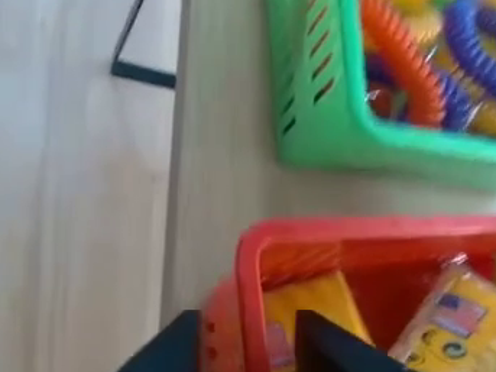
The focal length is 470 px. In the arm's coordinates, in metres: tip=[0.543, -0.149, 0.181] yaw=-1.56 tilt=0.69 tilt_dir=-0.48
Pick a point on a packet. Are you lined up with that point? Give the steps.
Packet: pixel (323, 296)
Going straight down, the gripper lands at: (119, 344)
Error right in the image: about 0.015 m
Error up in the image: about 0.007 m
Image right, in the arm's axes = (cos(yaw), sin(yaw)) = (cos(-1.56), sin(-1.56)) = (0.011, -1.000)
Image up, in the arm's axes = (-sin(yaw), cos(yaw)) = (1.000, 0.011)
Move = error right * image right + error up * image up = 0.015 * (0.011, -1.000) + 0.007 * (1.000, 0.011) = (0.007, -0.015) m
New position = tip + move = (0.543, -0.149) + (0.007, -0.015) = (0.550, -0.164) m
Length of the move = sqrt(0.007^2 + (-0.015)^2) = 0.017 m
Lined up (within 0.02 m)? 0.017 < 0.02, so yes
